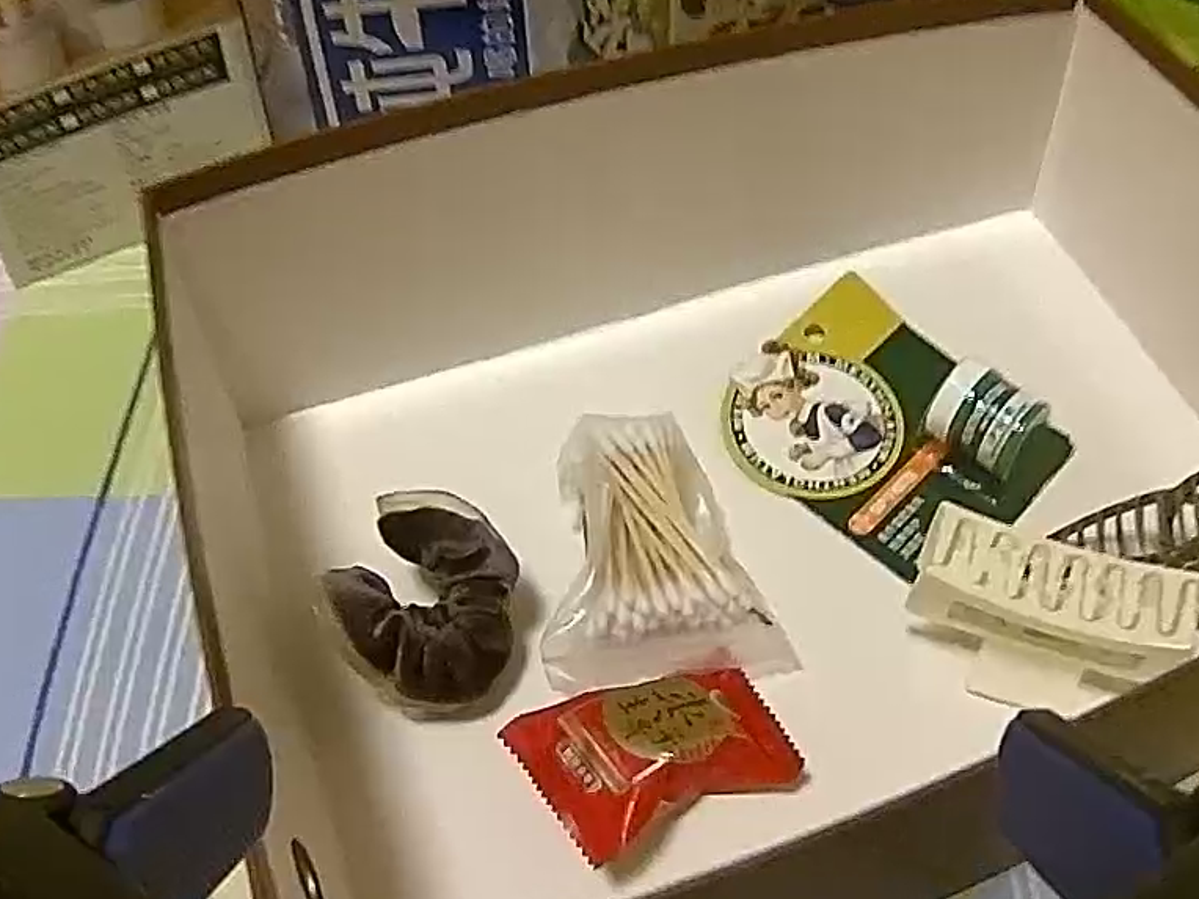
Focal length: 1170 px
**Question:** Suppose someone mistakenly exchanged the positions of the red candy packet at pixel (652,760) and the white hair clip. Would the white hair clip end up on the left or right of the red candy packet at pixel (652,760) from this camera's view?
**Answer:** left

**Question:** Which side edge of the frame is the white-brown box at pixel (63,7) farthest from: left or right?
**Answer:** right

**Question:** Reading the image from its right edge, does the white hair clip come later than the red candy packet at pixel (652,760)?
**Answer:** no

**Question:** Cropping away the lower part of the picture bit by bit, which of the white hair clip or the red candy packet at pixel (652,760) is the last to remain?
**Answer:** the white hair clip

